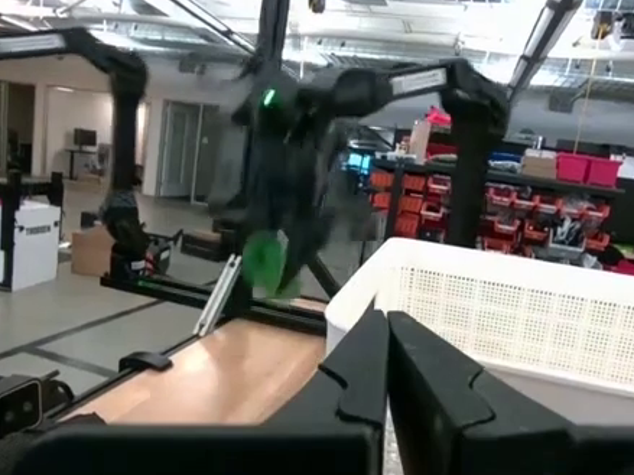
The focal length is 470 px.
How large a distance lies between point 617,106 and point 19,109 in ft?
17.159

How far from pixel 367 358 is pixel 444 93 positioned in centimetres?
66.7

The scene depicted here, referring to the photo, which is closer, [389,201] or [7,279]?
[389,201]

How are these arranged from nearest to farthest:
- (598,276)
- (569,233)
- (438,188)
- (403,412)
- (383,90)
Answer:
(403,412), (598,276), (383,90), (569,233), (438,188)

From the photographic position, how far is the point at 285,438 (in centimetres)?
3.5

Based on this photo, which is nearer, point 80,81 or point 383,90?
point 383,90

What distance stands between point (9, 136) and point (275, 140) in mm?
4961

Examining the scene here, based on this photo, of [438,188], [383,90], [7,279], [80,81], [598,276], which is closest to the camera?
[598,276]

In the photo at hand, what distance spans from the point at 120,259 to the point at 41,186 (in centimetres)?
302.9

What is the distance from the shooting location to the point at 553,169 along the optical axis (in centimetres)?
198.2

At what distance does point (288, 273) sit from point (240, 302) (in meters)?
0.339

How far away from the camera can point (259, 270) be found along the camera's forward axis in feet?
1.545

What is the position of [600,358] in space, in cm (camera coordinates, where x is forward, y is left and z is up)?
(39.2, -24.7, -10.6)

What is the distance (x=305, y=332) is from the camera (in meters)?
0.765

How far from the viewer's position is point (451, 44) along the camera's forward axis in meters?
3.837

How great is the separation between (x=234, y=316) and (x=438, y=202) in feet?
5.332

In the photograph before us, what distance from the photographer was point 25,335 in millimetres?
2416

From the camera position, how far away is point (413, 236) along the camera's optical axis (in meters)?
2.347

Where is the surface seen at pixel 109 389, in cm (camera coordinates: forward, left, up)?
(52.0, 22.9, -16.8)

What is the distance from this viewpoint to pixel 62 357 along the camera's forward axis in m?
2.228

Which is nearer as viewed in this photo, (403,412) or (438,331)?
(403,412)

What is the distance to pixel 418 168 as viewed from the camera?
2.346m

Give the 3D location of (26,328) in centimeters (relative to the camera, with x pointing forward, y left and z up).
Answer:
(249.8, 152.3, -47.9)
